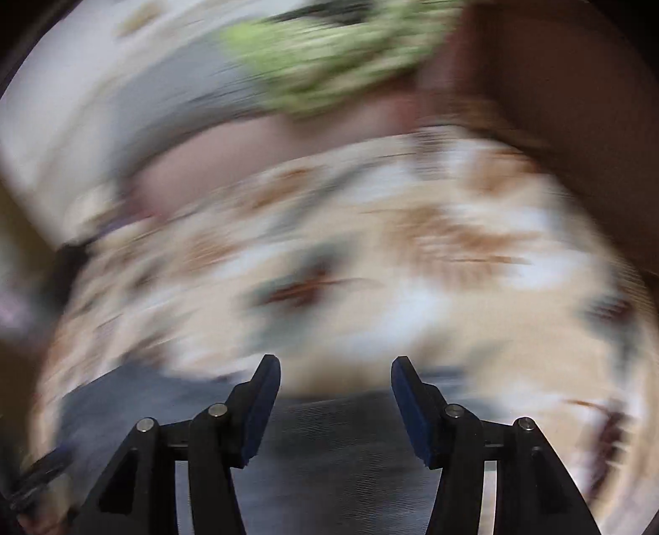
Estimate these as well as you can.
In this picture, how far from the camera is point column 179, row 225 (centimetres)? Round it. Digits only. -> 55
Point column 179, row 349 — depth (centimetres)? Round it. Digits only. -> 29
Does the camera see point column 272, row 488 from a shorter distance than point column 342, row 257? Yes or no? -> Yes.
Quick one: depth of point column 263, row 405 (centimetres)? Round it. Digits only. -> 9
Estimate the distance between the camera and point column 508, row 247. Give it in centimetres. Round it. Digits only. -> 24
Straight-line distance, point column 272, row 488 to point column 263, row 405 (centimetres)? Round it. Digits only. -> 13
Looking at this photo, what's the depth of point column 163, row 320 (centimetres)? Round it. Digits only. -> 34
